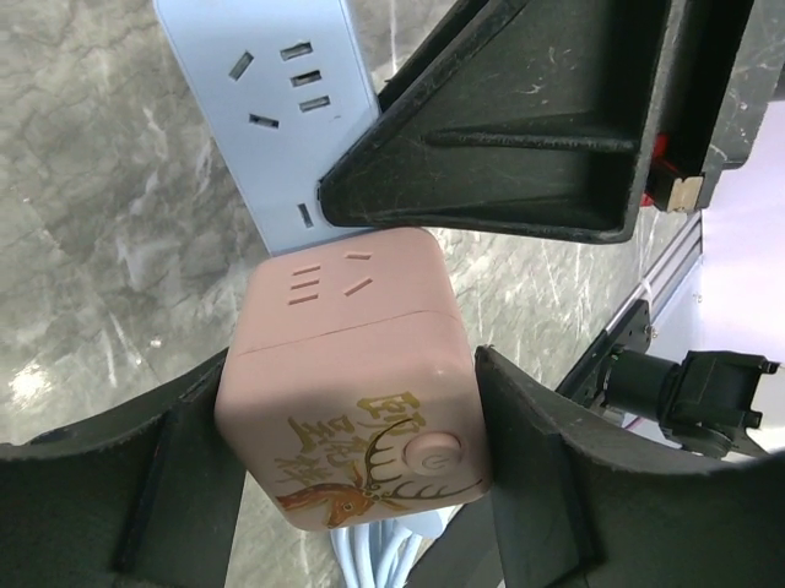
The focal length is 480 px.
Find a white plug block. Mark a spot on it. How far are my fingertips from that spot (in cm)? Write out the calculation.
Where the fingertips would meet: at (371, 354), depth ≈ 14.9 cm
White plug block: at (274, 67), depth ≈ 11.4 cm
Forward = object depth − fingertip depth = 11.4 − 14.9 = -3.5 cm
Right of the fingertips ≈ -2.2 cm
Down from the fingertips ≈ -7.3 cm
Straight-line distance = √(forward² + right² + down²) = √((-3.5)² + (-2.2)² + (-7.3)²) = 8.4 cm
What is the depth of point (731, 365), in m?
0.40
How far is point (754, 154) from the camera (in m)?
0.56
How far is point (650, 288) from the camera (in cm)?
56.2
